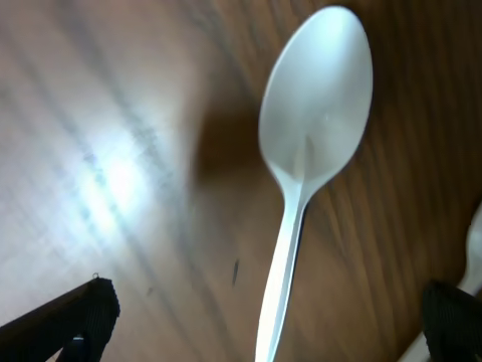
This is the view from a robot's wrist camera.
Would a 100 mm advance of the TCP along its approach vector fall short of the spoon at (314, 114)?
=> no
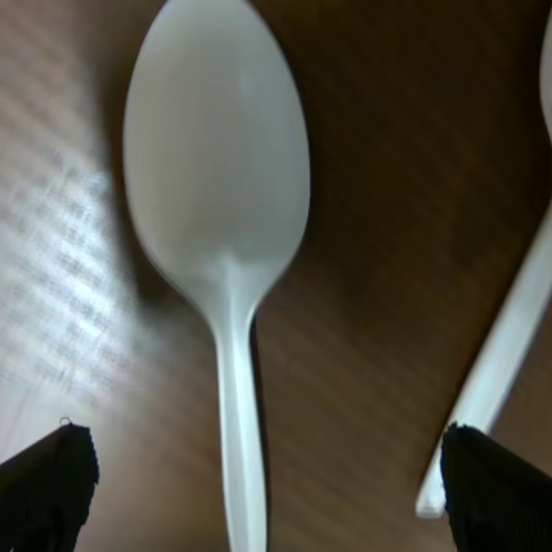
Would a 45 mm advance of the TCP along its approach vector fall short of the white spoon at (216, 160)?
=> no
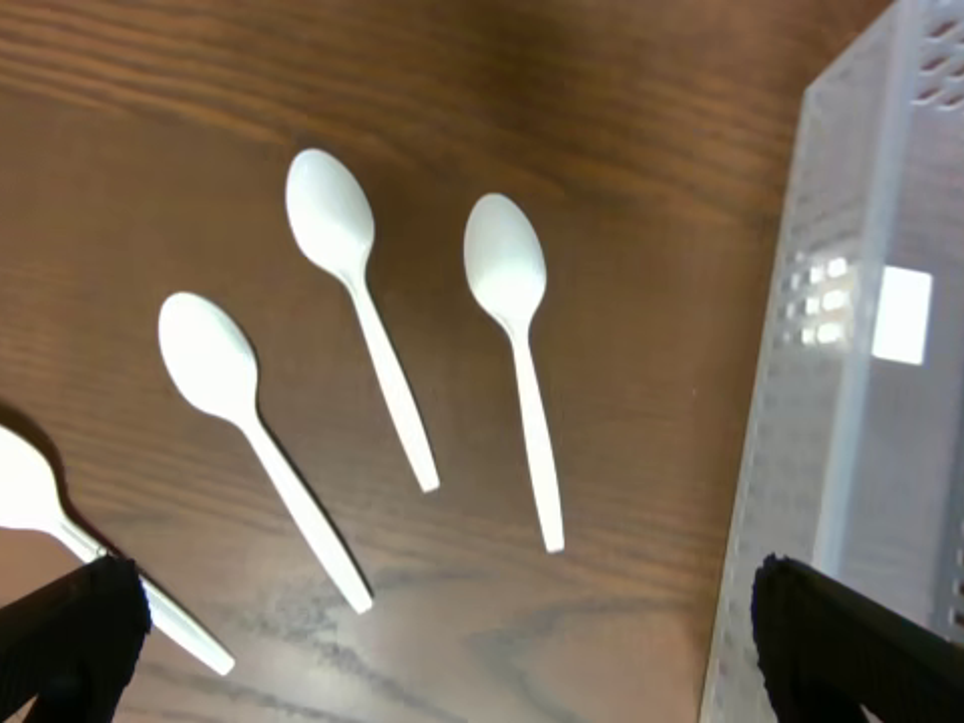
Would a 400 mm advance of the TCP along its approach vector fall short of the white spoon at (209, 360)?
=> no
